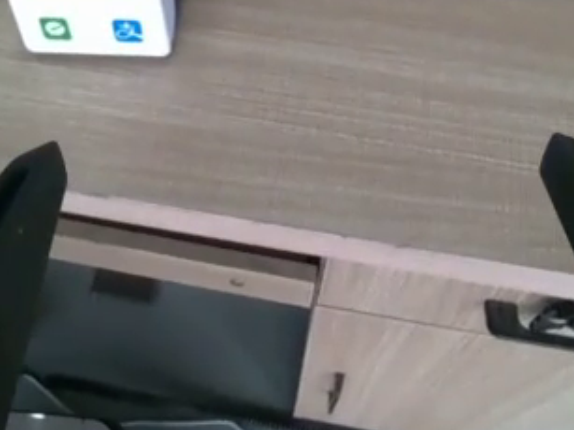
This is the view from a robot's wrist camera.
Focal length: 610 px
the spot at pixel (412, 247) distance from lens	13.5 inches
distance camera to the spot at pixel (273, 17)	16.0 inches
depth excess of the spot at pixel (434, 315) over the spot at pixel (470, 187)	4.8 inches
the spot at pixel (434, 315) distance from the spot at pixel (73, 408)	29.7 inches
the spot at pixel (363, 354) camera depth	23.8 inches
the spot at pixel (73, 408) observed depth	40.0 inches
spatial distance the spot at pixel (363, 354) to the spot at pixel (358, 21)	13.0 inches
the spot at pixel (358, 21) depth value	16.1 inches
